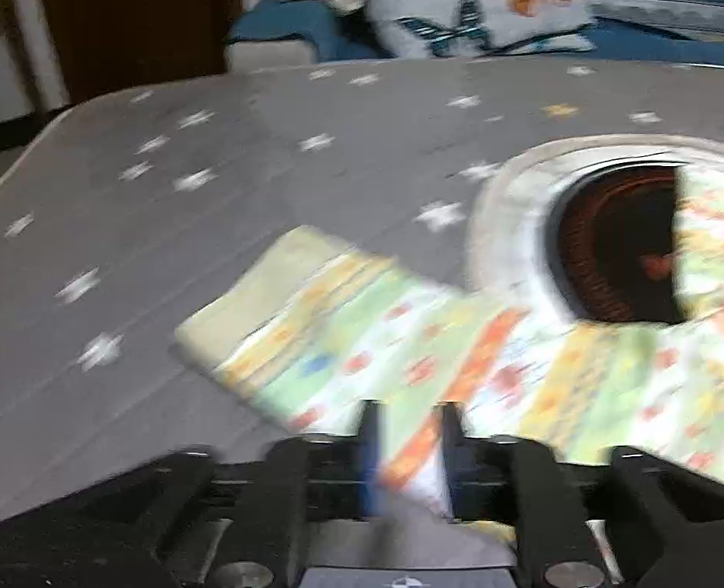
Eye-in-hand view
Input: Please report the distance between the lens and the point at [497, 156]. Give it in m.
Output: Approx. 0.39 meters.
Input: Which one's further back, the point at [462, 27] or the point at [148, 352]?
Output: The point at [462, 27].
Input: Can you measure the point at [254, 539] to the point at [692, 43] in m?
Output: Approx. 1.97 meters.
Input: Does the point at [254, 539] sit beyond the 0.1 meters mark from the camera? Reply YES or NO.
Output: NO.
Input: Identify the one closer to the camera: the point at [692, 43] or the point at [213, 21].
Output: The point at [692, 43].
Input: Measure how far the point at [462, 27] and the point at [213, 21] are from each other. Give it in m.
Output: Approx. 1.11 meters.
